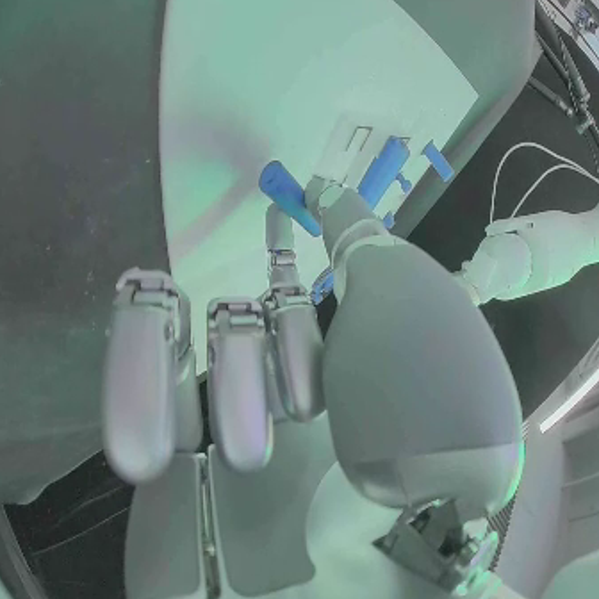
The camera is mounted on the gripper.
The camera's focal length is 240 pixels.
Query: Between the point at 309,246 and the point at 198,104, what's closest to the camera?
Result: The point at 198,104
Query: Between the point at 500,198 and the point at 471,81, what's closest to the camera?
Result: The point at 471,81
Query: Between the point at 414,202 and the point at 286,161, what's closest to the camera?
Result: The point at 286,161
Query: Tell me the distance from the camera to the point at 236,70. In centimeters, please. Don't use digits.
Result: Eight centimetres
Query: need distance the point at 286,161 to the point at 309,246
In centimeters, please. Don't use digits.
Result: Thirteen centimetres
